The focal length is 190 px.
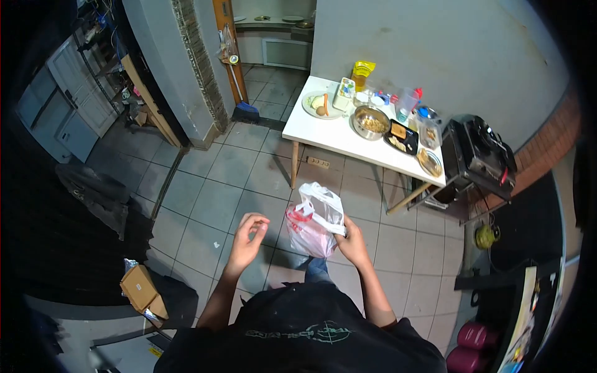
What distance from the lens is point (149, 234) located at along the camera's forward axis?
1.350 meters

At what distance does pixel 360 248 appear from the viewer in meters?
0.400

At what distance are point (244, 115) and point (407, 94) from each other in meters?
1.564

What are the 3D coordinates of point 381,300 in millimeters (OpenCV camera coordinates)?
(203, 273, 358)

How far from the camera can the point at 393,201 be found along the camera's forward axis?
5.203 feet

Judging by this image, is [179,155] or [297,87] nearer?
[179,155]

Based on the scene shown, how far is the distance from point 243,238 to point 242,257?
42 mm

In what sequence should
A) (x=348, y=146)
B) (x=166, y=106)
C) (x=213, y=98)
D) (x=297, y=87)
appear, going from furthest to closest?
1. (x=297, y=87)
2. (x=213, y=98)
3. (x=166, y=106)
4. (x=348, y=146)

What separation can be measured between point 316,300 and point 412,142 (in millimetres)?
988

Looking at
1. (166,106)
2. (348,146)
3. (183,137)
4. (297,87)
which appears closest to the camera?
(348,146)

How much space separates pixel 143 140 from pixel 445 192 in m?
3.079

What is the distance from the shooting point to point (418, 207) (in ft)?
5.053

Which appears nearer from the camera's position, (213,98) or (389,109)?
(389,109)

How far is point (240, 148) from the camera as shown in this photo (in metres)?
1.771

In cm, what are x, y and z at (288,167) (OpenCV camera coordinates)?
(-6.7, -15.2, 169.8)

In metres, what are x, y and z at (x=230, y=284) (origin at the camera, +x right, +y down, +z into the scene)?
(-0.143, 0.221, 0.363)

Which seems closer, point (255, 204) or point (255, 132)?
point (255, 204)

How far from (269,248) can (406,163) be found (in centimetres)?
109.9

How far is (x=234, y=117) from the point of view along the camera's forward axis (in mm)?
1918

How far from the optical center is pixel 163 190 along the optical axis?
153.7cm

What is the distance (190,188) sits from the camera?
5.162 feet

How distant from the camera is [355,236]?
41.7 cm

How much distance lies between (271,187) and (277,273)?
704mm
